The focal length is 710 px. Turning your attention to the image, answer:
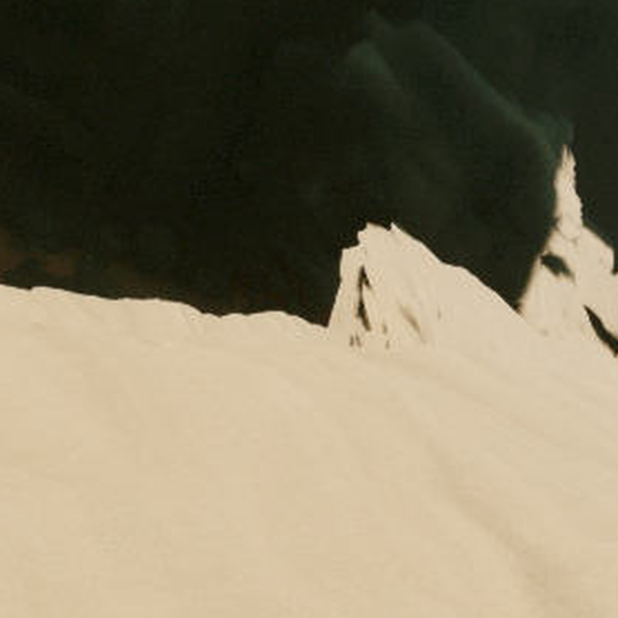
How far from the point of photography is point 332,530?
437cm

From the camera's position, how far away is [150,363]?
19.4 ft

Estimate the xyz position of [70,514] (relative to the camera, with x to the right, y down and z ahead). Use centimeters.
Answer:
(-143, 126, 424)

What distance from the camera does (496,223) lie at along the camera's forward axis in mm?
31910

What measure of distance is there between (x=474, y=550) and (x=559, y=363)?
20.6m

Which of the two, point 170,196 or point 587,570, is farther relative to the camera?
point 170,196

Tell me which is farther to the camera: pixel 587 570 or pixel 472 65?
pixel 472 65

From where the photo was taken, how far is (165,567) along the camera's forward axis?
3.93 meters

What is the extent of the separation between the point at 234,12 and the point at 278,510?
24931 millimetres

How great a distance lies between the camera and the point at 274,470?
4.74 meters

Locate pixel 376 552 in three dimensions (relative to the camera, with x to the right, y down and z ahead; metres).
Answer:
(0.43, 1.53, 4.23)

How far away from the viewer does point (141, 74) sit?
2398 cm

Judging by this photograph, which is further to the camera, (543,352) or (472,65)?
(472,65)

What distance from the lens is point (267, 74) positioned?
27.9 meters

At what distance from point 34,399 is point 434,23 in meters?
27.1

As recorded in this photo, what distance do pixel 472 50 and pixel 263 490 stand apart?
96.7 ft

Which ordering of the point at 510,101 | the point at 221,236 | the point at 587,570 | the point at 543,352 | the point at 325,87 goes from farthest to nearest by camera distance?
the point at 510,101 → the point at 221,236 → the point at 325,87 → the point at 543,352 → the point at 587,570

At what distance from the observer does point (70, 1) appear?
69.1ft

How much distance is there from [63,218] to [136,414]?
21.8 metres

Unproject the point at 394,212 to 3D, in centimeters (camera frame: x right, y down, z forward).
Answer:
(311, -316, 2598)

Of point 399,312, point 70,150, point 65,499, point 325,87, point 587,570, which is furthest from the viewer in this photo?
point 325,87

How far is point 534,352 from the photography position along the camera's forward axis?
2185cm

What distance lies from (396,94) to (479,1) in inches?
314
